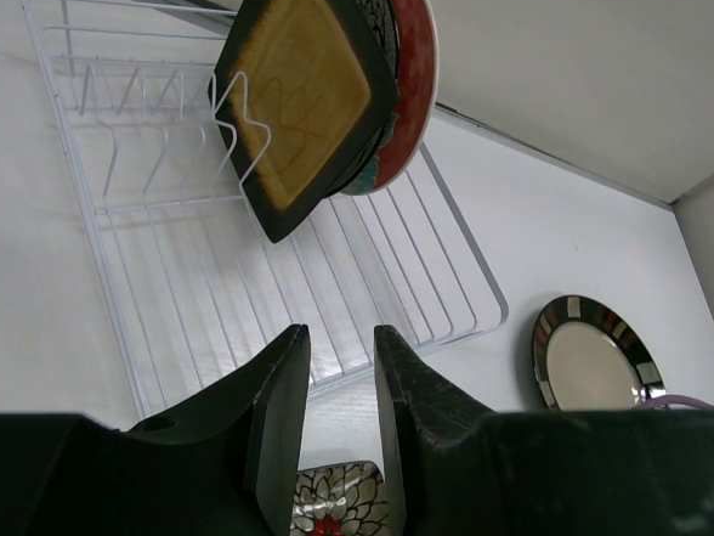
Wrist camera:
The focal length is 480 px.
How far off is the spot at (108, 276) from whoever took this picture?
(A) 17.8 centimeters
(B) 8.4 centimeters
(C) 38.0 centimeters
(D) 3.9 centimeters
(C)

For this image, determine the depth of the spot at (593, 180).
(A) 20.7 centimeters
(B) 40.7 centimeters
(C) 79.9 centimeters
(C)

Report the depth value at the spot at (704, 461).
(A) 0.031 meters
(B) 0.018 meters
(A)

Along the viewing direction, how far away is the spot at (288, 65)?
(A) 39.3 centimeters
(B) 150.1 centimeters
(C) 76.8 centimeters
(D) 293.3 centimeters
(A)

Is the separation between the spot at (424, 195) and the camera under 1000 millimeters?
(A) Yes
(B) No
(A)

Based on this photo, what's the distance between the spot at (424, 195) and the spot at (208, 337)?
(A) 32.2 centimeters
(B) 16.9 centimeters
(A)

